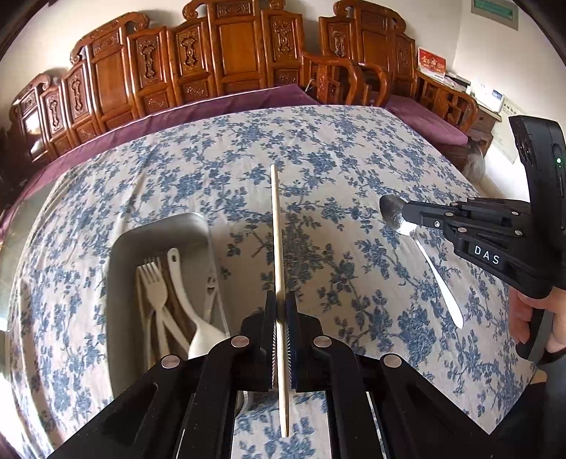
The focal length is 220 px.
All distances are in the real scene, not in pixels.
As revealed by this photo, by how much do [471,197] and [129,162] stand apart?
2.471 feet

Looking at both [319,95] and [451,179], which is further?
[319,95]

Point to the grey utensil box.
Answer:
(143,235)

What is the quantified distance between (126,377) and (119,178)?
0.392 meters

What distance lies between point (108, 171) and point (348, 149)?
53.4cm

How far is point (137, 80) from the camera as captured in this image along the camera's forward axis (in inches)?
30.75

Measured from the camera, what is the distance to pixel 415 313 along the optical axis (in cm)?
20.9

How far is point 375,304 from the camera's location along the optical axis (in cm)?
22.0

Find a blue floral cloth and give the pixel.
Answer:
(354, 147)

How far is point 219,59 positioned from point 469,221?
1.214m

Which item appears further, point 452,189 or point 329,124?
point 329,124

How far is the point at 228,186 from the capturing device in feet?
1.107

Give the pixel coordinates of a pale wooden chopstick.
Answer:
[276,228]

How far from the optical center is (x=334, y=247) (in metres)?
0.267

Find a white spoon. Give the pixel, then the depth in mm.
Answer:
(199,333), 171 mm

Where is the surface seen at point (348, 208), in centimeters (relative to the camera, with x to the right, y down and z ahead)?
(9.2, -3.1, 30.8)

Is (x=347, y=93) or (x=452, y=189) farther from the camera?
(x=347, y=93)

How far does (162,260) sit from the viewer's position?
0.244 metres

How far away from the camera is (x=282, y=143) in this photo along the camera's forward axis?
418mm

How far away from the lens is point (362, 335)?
0.199 m

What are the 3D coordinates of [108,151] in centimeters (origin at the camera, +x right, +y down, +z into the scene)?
(-47.2, -22.1, 44.8)
